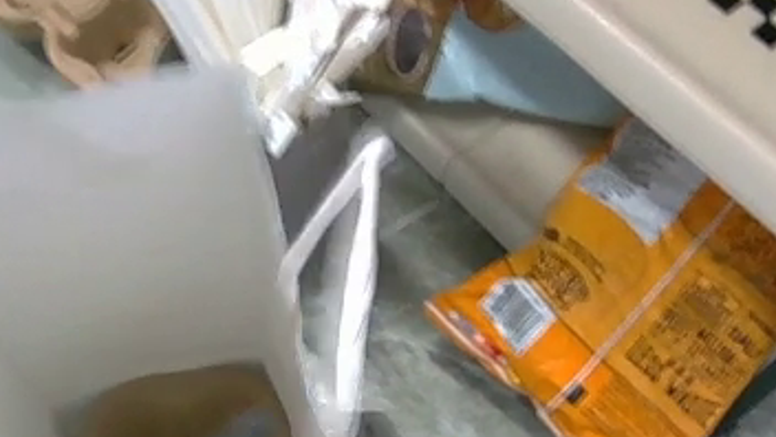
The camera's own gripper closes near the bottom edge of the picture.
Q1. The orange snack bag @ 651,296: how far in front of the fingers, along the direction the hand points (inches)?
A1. 10.1 in.

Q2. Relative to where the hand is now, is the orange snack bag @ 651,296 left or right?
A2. Right.

